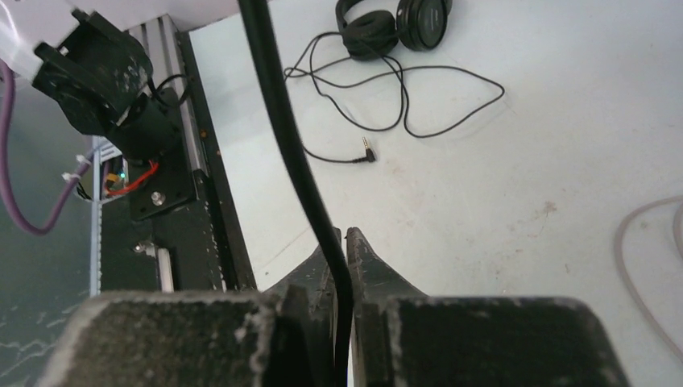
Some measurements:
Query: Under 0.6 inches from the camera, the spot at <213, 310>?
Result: No.
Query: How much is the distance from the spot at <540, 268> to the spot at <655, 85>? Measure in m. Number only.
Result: 0.249
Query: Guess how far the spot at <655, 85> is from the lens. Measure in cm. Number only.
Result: 35.6
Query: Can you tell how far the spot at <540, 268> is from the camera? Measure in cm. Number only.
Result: 28.2
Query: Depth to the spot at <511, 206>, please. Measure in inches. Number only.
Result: 12.3
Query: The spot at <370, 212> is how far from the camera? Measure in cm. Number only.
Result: 33.4
